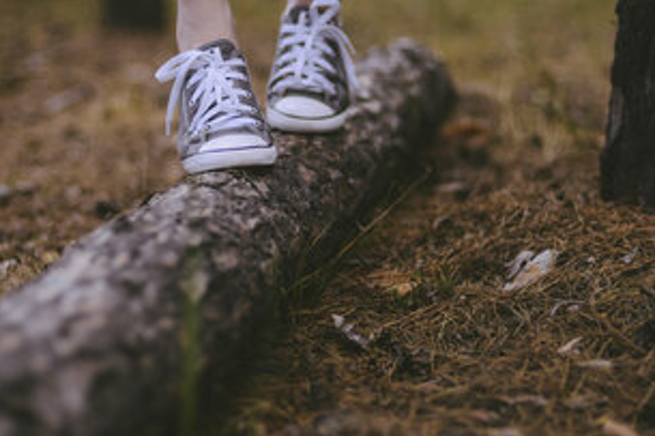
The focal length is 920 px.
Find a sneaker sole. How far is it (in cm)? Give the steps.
Pixel: (230, 160)
Opposite edges: (183, 164), (275, 153)
Apparent span = √((275 − 183)² + (164 − 153)²) = 93 px
Real span ≈ 9.7 cm
Depth = focal length × real span / apparent span = 920 × 9.7 / 93 = 96.0 cm
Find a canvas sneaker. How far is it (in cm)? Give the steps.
Pixel: (215, 110)
Opposite edges: (192, 50), (239, 166)
Apparent span = √((239 − 192)² + (166 − 50)²) = 125 px
Real span ≈ 13.5 cm
Depth = focal length × real span / apparent span = 920 × 13.5 / 125 = 99.4 cm
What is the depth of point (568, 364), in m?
0.844
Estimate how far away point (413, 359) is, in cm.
87.8
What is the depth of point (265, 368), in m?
0.867
